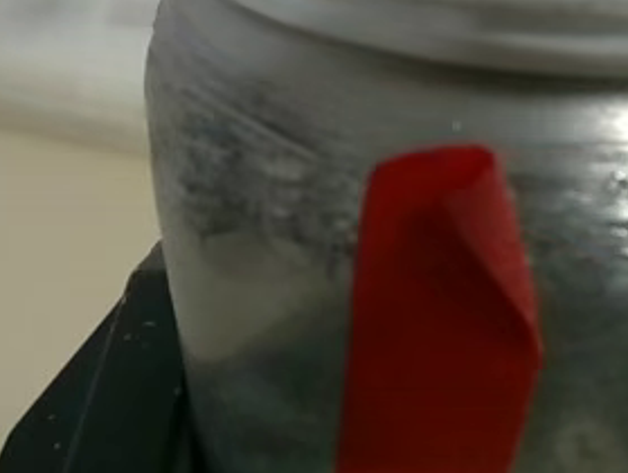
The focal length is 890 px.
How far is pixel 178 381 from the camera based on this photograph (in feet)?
0.219

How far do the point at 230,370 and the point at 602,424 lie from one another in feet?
0.078

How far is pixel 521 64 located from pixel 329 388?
23mm

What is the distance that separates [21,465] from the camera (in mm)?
62

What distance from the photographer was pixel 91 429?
64 mm

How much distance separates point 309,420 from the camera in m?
0.057

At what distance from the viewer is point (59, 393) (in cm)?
6.7

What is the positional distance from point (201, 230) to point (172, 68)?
0.011 m

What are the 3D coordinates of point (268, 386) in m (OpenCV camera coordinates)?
(-0.003, 0.010, 0.058)

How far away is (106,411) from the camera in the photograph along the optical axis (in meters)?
0.065

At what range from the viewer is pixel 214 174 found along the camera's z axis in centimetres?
5.7

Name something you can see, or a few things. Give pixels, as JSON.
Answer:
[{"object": "jar", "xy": [505, 323]}]

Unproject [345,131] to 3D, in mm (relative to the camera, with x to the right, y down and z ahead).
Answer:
(2, -6, 54)

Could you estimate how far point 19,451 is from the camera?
6.3 centimetres

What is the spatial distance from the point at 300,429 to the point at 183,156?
1.9 cm
